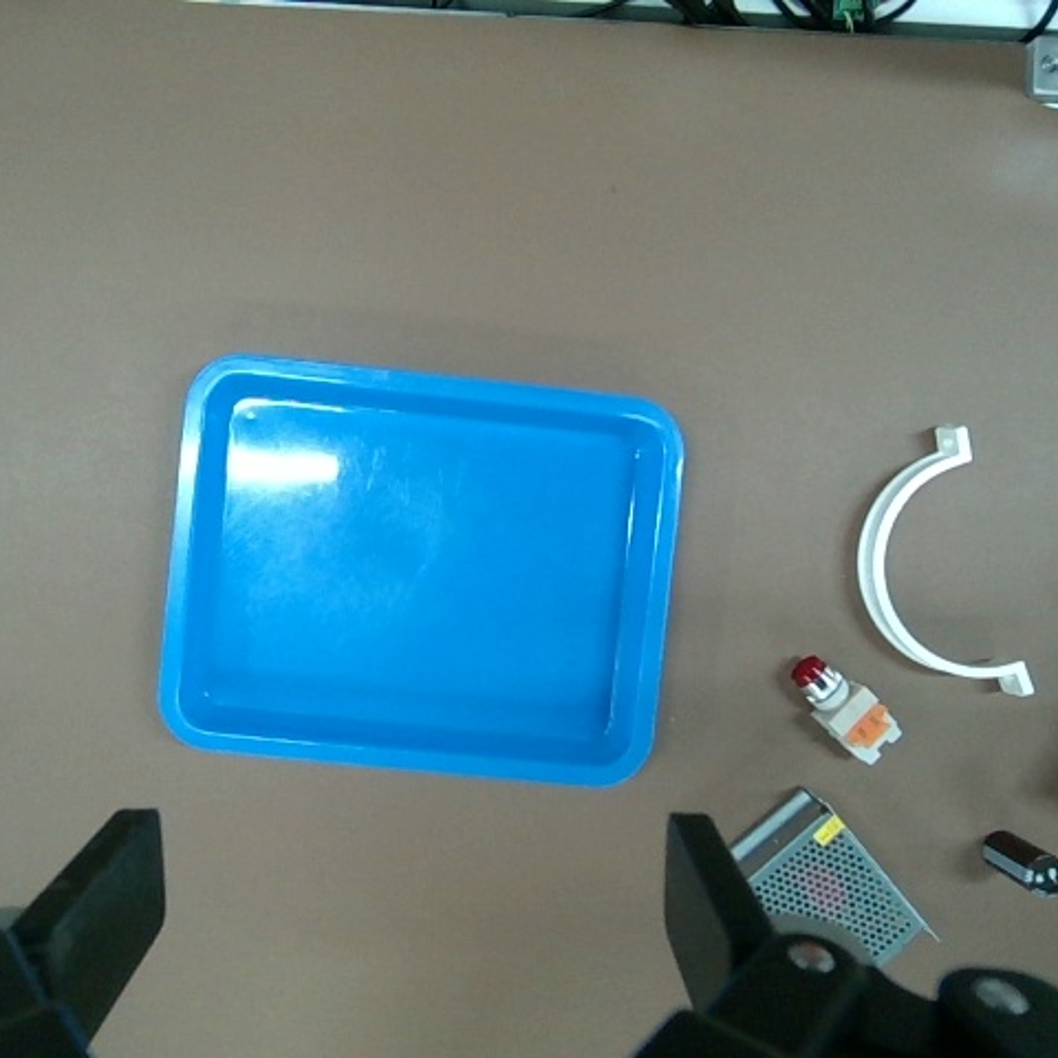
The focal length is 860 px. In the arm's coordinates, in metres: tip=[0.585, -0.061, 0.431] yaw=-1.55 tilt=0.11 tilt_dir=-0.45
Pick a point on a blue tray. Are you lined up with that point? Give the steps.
Blue tray: at (419, 578)
Spot straight below the gripper: (423, 634)
Error right in the image ~ -0.002 m
Error up in the image ~ 0.039 m
Image right, in the arm's axes = (cos(yaw), sin(yaw)) = (cos(-1.55), sin(-1.55)) = (0.021, -1.000)
Image up, in the arm's axes = (-sin(yaw), cos(yaw)) = (1.000, 0.021)
Move = error right * image right + error up * image up = -0.002 * (0.021, -1.000) + 0.039 * (1.000, 0.021) = (0.039, 0.003) m
Target = tip + move = (0.585, -0.061) + (0.039, 0.003) = (0.624, -0.058) m
Length of the move = sqrt(0.039**2 + 0.003**2) = 0.039 m
Lined up (within 0.02 m)? 0.039 >= 0.02, so no
